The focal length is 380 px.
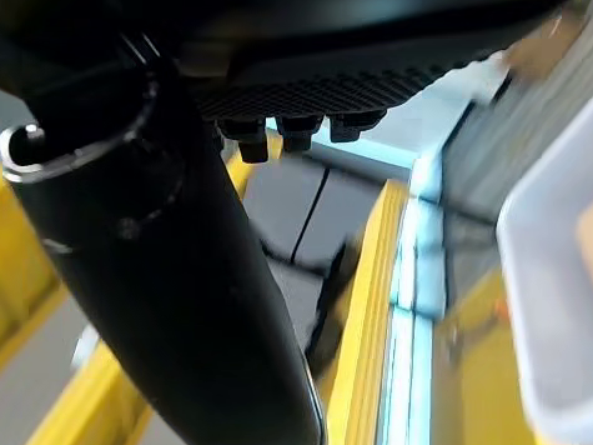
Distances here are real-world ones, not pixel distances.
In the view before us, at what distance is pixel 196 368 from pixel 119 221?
32mm

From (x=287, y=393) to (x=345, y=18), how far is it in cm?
6.8

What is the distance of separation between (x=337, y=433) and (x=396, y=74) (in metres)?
0.641

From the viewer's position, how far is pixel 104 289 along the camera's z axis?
0.057 m

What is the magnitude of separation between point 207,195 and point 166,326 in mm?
25

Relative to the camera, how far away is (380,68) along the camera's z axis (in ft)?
0.203

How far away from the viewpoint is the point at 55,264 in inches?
2.26

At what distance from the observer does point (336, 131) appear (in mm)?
124

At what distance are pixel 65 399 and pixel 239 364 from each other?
0.573 meters

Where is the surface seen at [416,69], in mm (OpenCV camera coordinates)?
(18, -24, 63)

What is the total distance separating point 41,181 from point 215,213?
0.025 m

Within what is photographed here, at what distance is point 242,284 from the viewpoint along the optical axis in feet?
0.222

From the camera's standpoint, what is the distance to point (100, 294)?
0.058m

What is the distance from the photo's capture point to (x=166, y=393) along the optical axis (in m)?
0.069

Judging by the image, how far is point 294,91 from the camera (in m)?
0.068

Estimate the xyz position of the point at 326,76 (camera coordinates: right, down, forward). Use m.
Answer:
(0.005, -0.023, 0.063)

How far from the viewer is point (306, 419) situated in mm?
84

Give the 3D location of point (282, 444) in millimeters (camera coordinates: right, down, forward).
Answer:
(-3, 50, 82)
